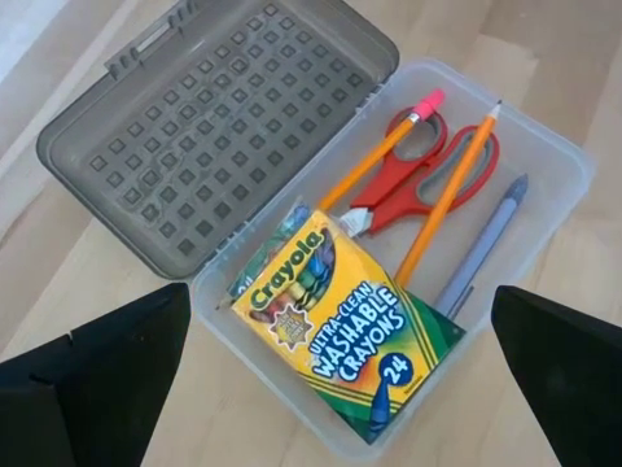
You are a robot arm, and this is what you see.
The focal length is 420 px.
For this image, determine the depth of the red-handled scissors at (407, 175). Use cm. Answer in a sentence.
The red-handled scissors at (407, 175) are at a depth of 28 cm.

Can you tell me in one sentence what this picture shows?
An open plastic pencil case on a light wooden surface holds a yellow and green Crayola crayon box, red-handled scissors, two orange pencils and a bluish pen-like item, with dark gripper fingers at the photo's lower edges.

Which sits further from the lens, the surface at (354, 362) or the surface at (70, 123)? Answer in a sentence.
When the surface at (70, 123) and the surface at (354, 362) are compared by camera distance, the farther is the surface at (70, 123).

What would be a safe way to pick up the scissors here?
Lift them by the handles with the blades kept closed.

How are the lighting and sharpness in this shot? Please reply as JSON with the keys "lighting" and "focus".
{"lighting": "soft and fairly even", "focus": "slightly soft, but large lettering is readable"}

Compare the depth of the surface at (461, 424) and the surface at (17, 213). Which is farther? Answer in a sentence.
Checking the surface at (461, 424) against the surface at (17, 213), the farther from the camera turns out to be the surface at (17, 213).

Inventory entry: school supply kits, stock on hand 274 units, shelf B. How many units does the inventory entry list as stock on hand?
274 units

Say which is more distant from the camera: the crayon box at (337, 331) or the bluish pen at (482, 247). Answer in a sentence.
Of the crayon box at (337, 331) and the bluish pen at (482, 247), the camera is farther from the bluish pen.

